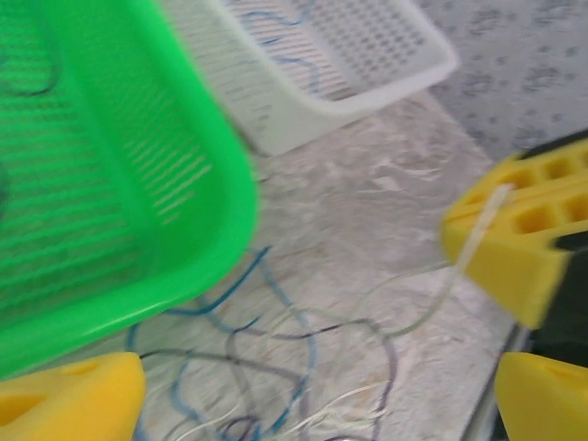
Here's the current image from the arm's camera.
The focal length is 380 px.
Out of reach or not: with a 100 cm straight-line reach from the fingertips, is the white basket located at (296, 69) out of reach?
No.
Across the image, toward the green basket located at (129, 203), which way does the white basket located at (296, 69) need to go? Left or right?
Left.
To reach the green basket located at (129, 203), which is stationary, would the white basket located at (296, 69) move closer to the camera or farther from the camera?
Closer.
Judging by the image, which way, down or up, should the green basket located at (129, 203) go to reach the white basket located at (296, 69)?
Up.
